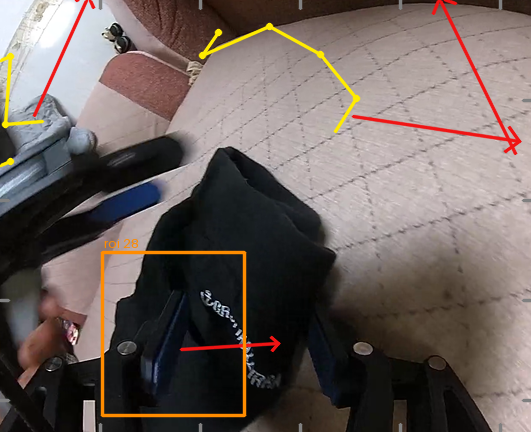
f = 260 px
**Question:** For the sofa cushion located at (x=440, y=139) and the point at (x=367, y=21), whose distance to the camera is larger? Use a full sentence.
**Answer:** Measured from the camera, the farther of the sofa cushion located at (x=440, y=139) and the point at (x=367, y=21) is the point at (x=367, y=21).

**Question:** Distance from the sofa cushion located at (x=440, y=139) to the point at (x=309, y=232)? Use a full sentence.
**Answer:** Taking depth into account, the point at (x=309, y=232) and the sofa cushion located at (x=440, y=139) are 85 millimetres apart.

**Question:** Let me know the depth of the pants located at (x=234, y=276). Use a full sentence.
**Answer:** The estimated depth of the pants located at (x=234, y=276) from the camera is 132 millimetres.

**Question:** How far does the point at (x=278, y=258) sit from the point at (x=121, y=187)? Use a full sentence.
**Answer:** A straight line from the point at (x=121, y=187) to the point at (x=278, y=258) would be 84 millimetres long.

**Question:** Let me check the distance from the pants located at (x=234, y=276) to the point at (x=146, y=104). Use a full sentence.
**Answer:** The vector from the pants located at (x=234, y=276) to the point at (x=146, y=104) has a length of 500 millimetres.

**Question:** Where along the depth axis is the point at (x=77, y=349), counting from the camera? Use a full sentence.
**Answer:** Measured from the camera, the point at (x=77, y=349) is 598 millimetres away.

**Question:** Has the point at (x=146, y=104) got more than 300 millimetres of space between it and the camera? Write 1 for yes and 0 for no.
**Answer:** 1

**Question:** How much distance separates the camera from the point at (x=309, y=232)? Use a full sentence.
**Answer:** The estimated depth of the point at (x=309, y=232) from the camera is 134 millimetres.

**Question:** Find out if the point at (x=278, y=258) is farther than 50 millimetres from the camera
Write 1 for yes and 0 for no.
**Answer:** 1

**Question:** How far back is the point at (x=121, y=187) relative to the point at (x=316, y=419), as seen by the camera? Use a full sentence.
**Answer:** The additional distance from the camera to the point at (x=121, y=187), beyond the point at (x=316, y=419), is 24 millimetres.

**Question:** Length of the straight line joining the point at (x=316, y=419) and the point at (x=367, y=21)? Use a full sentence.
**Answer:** The vector from the point at (x=316, y=419) to the point at (x=367, y=21) has a length of 279 millimetres.

